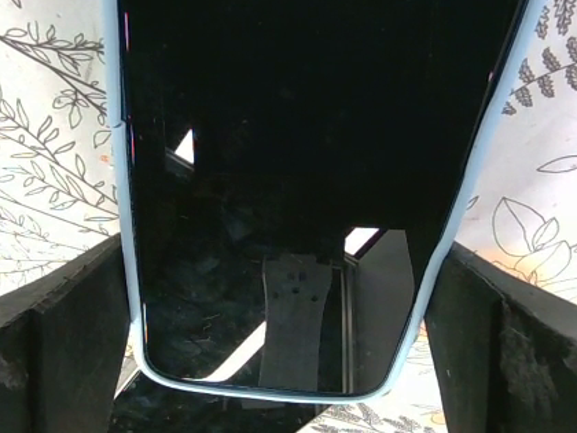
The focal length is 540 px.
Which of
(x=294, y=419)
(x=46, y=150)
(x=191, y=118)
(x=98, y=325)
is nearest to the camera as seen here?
(x=98, y=325)

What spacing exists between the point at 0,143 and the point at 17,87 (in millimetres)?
18

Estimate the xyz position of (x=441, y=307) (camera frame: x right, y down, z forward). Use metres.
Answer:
(0.026, 0.015, 0.093)

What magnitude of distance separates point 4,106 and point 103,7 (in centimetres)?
4.0

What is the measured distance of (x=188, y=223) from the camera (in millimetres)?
121

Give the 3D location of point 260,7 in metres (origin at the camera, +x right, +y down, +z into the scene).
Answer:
(-0.005, -0.037, 0.094)

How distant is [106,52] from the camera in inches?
3.96

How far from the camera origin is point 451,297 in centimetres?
9.7

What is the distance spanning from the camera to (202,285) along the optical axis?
0.132m

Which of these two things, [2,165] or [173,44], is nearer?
[173,44]

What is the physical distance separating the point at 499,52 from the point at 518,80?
0.075 ft

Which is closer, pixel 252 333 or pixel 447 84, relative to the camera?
pixel 447 84

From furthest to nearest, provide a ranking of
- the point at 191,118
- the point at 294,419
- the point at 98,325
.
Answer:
the point at 294,419, the point at 191,118, the point at 98,325

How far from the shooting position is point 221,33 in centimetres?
9.7

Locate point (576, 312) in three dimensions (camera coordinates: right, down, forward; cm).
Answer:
(4.6, 1.5, 8.7)

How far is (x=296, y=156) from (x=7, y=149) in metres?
0.071

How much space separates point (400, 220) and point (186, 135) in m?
0.050

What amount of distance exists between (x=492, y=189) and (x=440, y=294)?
0.053 metres

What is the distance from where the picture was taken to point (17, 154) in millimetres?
128

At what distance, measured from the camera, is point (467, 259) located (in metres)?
0.118

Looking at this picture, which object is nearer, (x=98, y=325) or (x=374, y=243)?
(x=98, y=325)

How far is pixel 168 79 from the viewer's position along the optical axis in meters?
0.101

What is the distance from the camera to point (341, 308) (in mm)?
135
